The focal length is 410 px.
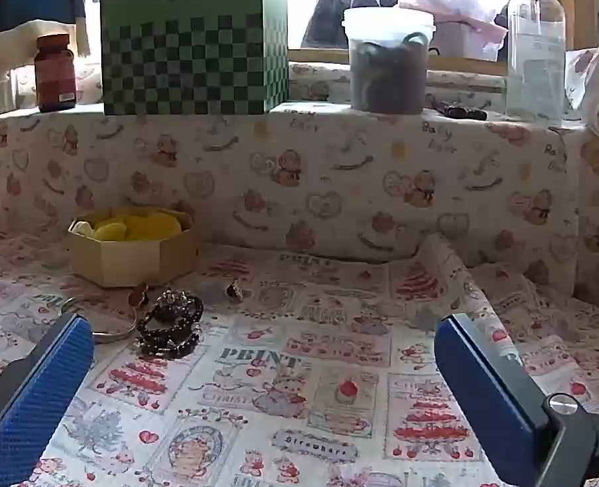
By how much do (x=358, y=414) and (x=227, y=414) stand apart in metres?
0.073

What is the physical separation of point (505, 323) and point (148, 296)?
11.74 inches

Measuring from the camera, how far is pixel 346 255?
42.7 centimetres

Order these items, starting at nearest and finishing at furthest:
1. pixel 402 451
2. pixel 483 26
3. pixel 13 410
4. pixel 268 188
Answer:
pixel 13 410, pixel 402 451, pixel 268 188, pixel 483 26

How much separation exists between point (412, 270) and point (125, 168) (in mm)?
326

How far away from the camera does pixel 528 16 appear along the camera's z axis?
345 mm

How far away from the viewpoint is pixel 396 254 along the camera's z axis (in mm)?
418

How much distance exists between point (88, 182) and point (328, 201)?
0.286 m

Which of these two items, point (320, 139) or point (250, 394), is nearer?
point (250, 394)

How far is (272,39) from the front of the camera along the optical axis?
359 millimetres

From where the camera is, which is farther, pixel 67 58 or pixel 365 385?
pixel 67 58

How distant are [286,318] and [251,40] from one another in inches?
9.38

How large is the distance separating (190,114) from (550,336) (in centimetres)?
37.3

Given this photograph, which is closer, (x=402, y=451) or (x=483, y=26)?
(x=402, y=451)

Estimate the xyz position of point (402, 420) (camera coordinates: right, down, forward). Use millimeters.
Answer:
(59, 101, 212)

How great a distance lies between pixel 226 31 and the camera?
325 millimetres

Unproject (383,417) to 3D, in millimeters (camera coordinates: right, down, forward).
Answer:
(48, 99, 215)

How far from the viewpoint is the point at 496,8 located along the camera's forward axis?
18.58 inches

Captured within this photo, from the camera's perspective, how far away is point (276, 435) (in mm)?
200

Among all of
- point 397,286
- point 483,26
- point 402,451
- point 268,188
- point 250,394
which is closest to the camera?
point 402,451

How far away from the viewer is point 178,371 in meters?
0.245

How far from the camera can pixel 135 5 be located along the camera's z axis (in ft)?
1.055

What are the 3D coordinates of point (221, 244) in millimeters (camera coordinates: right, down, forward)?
(-86, 1, 446)
